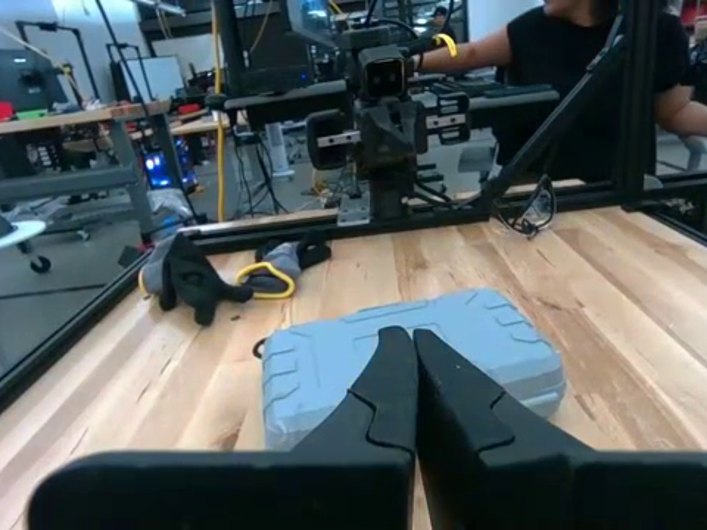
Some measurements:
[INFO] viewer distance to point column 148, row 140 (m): 2.9
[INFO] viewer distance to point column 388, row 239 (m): 0.7
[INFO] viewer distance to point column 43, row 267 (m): 3.0
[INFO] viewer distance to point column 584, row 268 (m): 0.5
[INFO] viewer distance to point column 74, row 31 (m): 2.9
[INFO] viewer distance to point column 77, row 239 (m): 3.5
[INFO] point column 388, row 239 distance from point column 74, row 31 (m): 3.1
